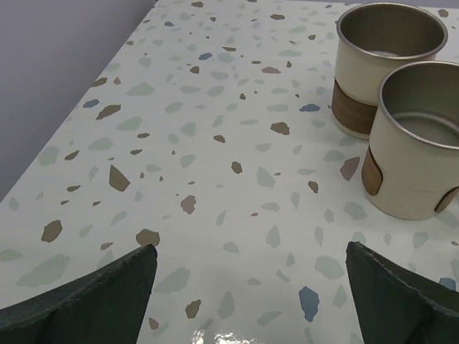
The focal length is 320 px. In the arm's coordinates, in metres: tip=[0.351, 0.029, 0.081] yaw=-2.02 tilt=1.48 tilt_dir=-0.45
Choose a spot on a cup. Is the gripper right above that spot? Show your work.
Cup: pixel (444, 115)
Spot straight below the gripper: (263, 302)
Offset right in the picture ≈ 0.132 m
Offset up in the picture ≈ 0.113 m
Picture right, in the arm's axes = (cos(yaw), sin(yaw)) = (cos(-2.02), sin(-2.02)) = (-0.434, -0.901)
Picture up, in the arm's axes = (-sin(yaw), cos(yaw)) = (0.901, -0.434)
Move = offset right × picture right + offset up × picture up = 0.132 × (-0.434, -0.901) + 0.113 × (0.901, -0.434) = (0.045, -0.168) m
Goal = tip + move = (0.351, 0.029) + (0.045, -0.168) = (0.396, -0.139) m
Distance to move = √(0.045² + (-0.168)²) = 0.174 m
Lined up (within 0.02 m)? 0.174 ≥ 0.02, so no
